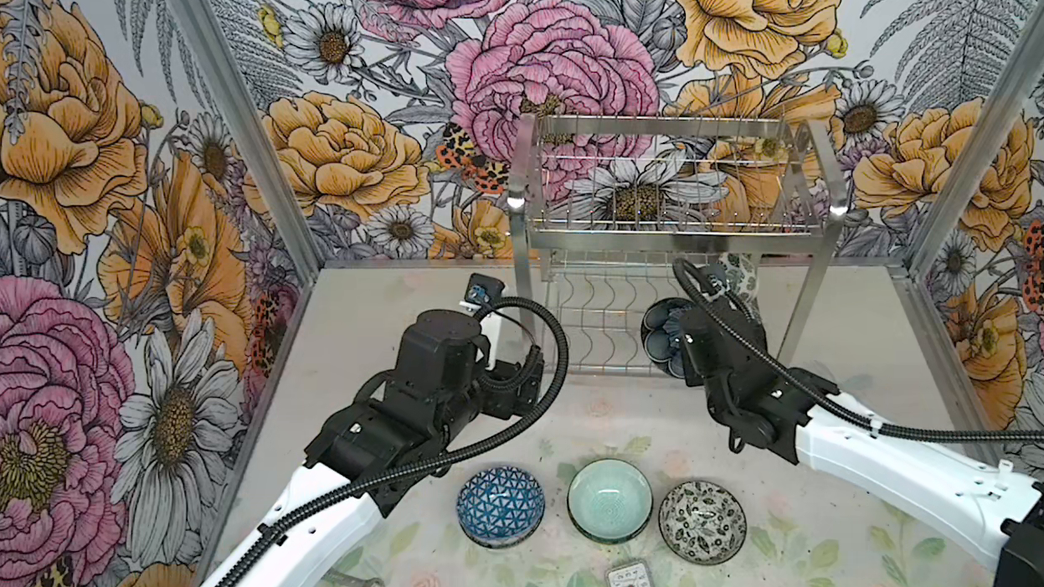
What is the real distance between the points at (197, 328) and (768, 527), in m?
0.863
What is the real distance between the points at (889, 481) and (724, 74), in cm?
69.2
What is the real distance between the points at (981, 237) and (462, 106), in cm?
90.1
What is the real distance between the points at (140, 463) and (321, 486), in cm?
48.2
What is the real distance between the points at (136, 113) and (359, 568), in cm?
64.5
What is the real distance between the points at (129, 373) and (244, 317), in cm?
26.6
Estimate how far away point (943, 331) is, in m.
1.200
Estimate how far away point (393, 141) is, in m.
1.055
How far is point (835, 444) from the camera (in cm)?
55.0
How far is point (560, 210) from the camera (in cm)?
116.6
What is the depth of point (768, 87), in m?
1.002
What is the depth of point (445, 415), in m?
0.557
